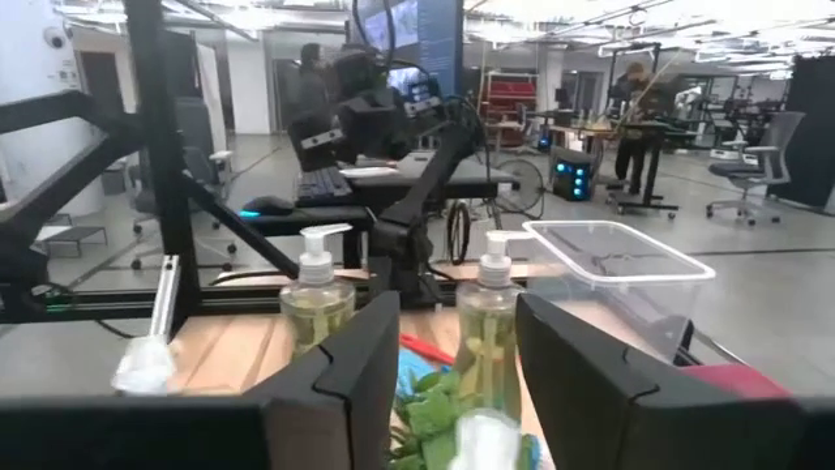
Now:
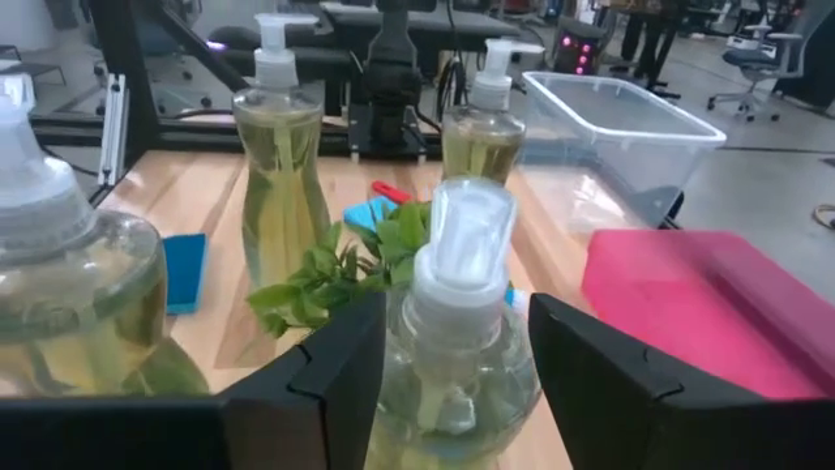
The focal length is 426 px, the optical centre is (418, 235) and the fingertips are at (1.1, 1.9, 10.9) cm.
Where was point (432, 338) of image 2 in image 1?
out of view
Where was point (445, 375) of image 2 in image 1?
out of view
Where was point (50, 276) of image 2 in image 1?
out of view
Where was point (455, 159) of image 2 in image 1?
[470, 329]
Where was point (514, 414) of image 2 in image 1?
out of view
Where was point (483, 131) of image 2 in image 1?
[492, 306]
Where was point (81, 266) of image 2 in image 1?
out of view
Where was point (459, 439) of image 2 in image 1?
out of view
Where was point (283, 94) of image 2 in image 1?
[322, 289]
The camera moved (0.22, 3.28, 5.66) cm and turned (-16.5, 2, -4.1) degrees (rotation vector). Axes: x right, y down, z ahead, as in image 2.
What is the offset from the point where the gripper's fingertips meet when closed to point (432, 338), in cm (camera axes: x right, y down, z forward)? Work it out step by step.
Match in image 1: out of view, so can't triangulate
Depth by eye ~ 11.9 cm
Right of the camera = (x - centre x) * depth / focal length = (432 - 418) * 11.9 / 426 = 0.4 cm
Down from the camera = (y - centre y) * depth / focal length = (338 - 235) * 11.9 / 426 = 2.9 cm
Offset = (right, down, depth) - fingertips = (0.4, 2.9, 11.9) - (1.1, 1.9, 10.9) = (-0.7, 1.0, 1.0) cm
Between the fingers? maybe
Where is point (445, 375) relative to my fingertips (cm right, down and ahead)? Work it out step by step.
Match in image 1: out of view, so can't triangulate
Depth by eye ~ 12.2 cm
Right of the camera = (x - centre x) * depth / focal length = (445 - 418) * 12.2 / 426 = 0.8 cm
Down from the camera = (y - centre y) * depth / focal length = (375 - 235) * 12.2 / 426 = 4.0 cm
Offset = (right, down, depth) - fingertips = (0.8, 4.0, 12.2) - (1.1, 1.9, 10.9) = (-0.3, 2.1, 1.3) cm
Between the fingers? no
